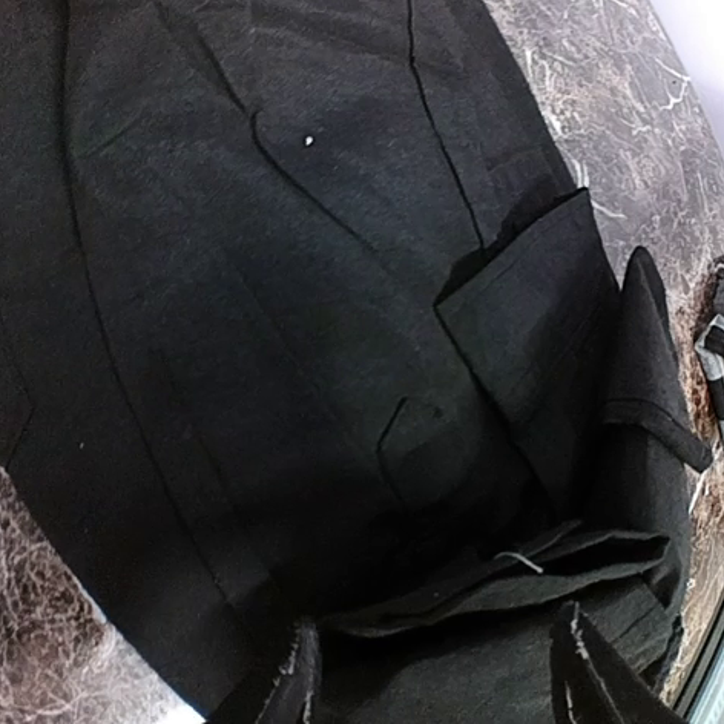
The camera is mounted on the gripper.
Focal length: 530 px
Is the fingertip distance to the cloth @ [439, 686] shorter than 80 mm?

Yes.

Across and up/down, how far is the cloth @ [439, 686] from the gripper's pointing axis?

Right by 1 mm, down by 37 mm.

